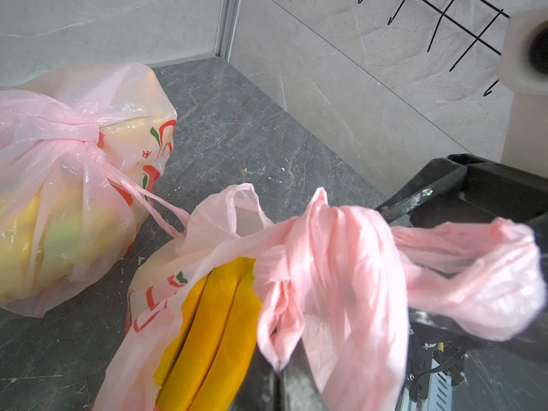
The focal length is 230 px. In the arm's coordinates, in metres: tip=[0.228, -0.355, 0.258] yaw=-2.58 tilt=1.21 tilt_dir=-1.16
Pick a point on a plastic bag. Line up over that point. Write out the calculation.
Plastic bag: at (68, 141)
Spot straight below the gripper: (205, 380)
Error right in the image ≈ -0.173 m
Error up in the image ≈ 0.151 m
Image right, in the arm's axes = (cos(yaw), sin(yaw)) = (cos(-2.58), sin(-2.58)) = (-0.846, -0.533)
Image up, in the arm's axes = (-sin(yaw), cos(yaw)) = (0.533, -0.846)
Move = error right × image right + error up × image up = -0.173 × (-0.846, -0.533) + 0.151 × (0.533, -0.846) = (0.227, -0.036) m
Target = tip + move = (0.228, -0.355) + (0.227, -0.036) = (0.455, -0.391) m
Distance to move = √(0.227² + (-0.036)²) = 0.230 m
Lined up already (within 0.02 m)? 0.230 ≥ 0.02, so no
